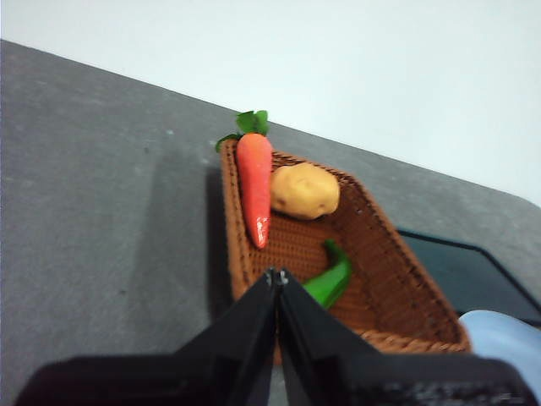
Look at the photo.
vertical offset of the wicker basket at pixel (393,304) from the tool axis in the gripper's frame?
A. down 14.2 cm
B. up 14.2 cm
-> A. down 14.2 cm
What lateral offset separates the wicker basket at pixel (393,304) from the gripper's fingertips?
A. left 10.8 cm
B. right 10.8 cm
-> B. right 10.8 cm
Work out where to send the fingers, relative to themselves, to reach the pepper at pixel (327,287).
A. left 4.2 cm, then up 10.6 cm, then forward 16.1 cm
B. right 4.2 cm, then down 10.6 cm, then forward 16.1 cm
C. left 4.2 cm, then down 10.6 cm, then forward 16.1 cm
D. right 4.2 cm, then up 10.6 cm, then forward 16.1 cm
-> B. right 4.2 cm, then down 10.6 cm, then forward 16.1 cm
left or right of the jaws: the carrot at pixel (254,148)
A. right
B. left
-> B. left
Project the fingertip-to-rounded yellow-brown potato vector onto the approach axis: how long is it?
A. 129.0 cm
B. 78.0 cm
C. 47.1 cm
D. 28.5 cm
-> D. 28.5 cm
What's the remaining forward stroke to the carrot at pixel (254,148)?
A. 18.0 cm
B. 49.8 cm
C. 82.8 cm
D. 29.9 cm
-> D. 29.9 cm
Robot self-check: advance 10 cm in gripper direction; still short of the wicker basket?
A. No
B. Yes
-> B. Yes
